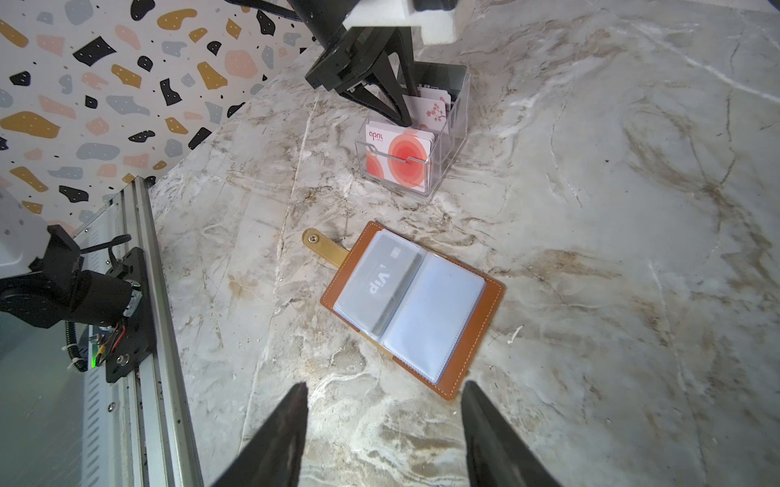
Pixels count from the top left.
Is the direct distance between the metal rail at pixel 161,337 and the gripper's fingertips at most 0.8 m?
yes

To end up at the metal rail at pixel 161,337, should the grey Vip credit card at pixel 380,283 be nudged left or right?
left

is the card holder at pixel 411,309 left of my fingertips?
no

